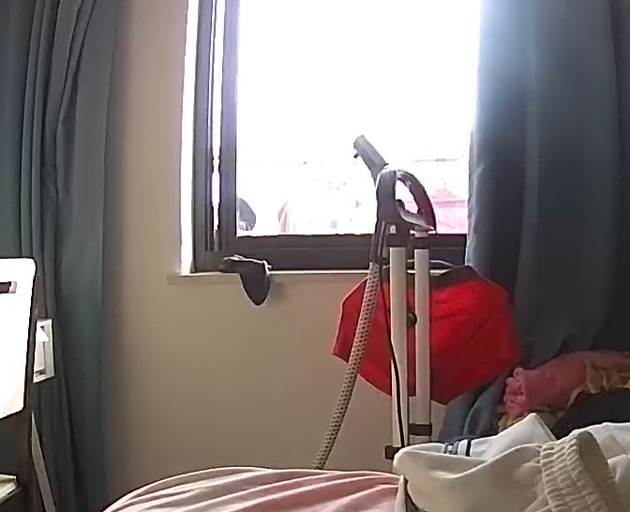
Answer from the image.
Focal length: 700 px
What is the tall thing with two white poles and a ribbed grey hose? It looks like a garment steamer on its stand.
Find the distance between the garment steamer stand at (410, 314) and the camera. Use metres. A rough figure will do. Somewhere near 1.4 m.
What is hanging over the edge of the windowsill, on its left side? A small dark piece of cloth
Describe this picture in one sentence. A garment steamer with red fabric hanging on it stands in front of a bright window with blue curtains, with clothes and pink striped fabric in the foreground.
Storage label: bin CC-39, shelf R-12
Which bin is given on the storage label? CC-39
